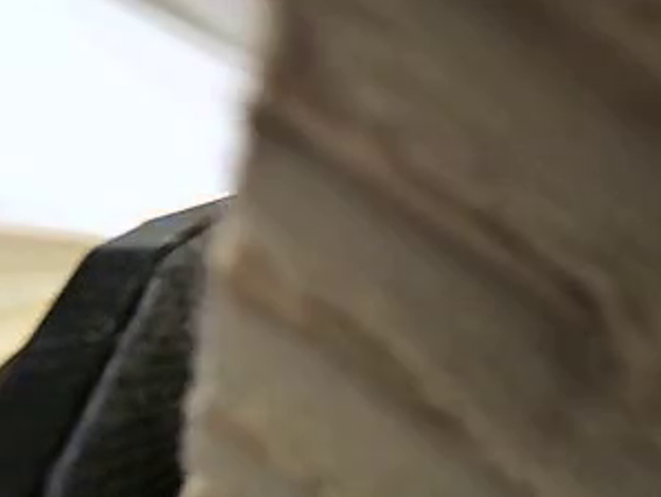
> Estimate the camera's range to the spot at (x=626, y=467). No need to be exact.
0.05 meters
> Quick one: depth of the spot at (x=444, y=98)? No need to be exact.
0.04 meters
> How far does the camera sit from the spot at (x=544, y=349)? No need to be exact.
0.04 meters
> Would the spot at (x=595, y=165) be more than 0.06 meters from the camera in this shot?
No
> i need the depth for the spot at (x=338, y=29)
No need to be exact.
0.04 meters
> What's the camera's distance to the spot at (x=358, y=180)? No need to be exact.
0.04 meters
